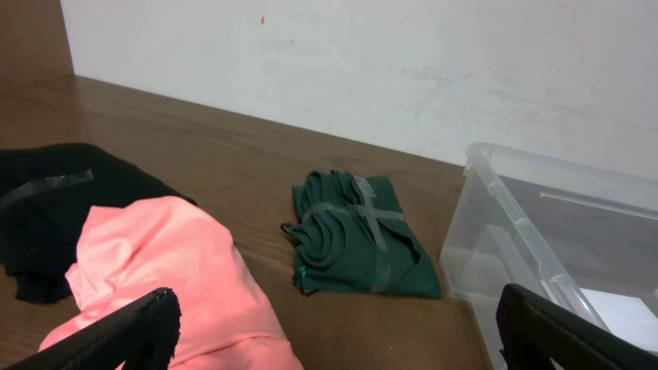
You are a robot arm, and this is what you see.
**Of pixel (470,69) and pixel (68,75), which has the smaller depth?**
The nearer one is pixel (470,69).

**Find the distance between pixel (16,111) and the camera.**
Approximately 475 millimetres.

**Pixel (470,69) from pixel (506,177), distance?**
Somewhere around 261 millimetres.

